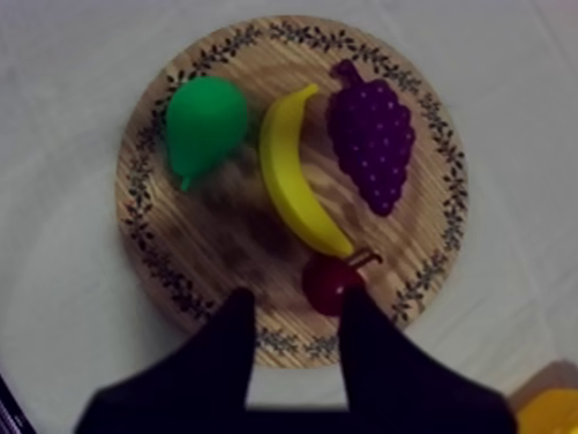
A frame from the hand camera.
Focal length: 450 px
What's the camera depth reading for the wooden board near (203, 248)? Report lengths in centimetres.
35.9 cm.

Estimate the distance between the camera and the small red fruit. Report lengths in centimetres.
33.9 cm.

